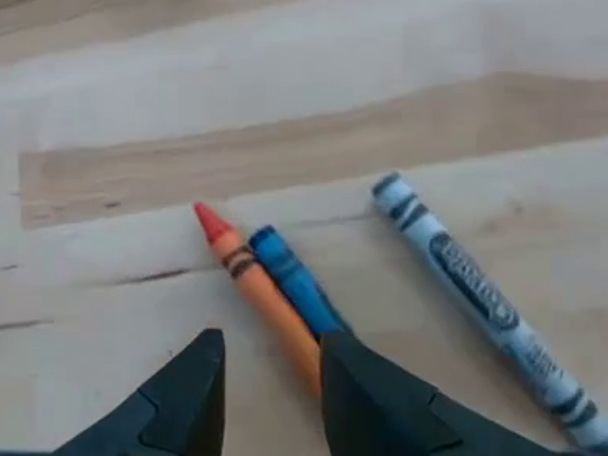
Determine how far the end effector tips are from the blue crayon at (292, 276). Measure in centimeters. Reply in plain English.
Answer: My estimate: 2.7 cm.
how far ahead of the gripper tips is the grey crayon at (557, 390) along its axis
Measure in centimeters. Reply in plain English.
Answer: 0.5 cm from the fingertips.
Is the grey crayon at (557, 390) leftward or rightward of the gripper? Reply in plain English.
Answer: From what I can see, right.
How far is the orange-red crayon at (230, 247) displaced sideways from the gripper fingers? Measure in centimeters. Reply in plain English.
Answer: 1.1 cm to the left or so.
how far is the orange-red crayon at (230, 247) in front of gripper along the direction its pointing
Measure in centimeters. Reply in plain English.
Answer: 3.2 cm along the approach axis.
